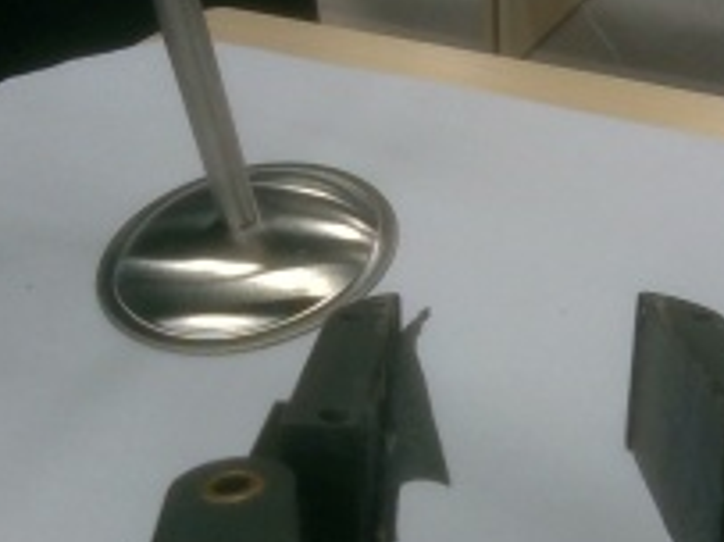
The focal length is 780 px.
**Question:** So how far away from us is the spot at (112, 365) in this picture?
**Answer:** about 343 millimeters

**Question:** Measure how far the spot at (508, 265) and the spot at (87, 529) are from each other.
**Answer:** about 206 millimeters

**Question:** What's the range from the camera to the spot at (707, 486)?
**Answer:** about 72 millimeters

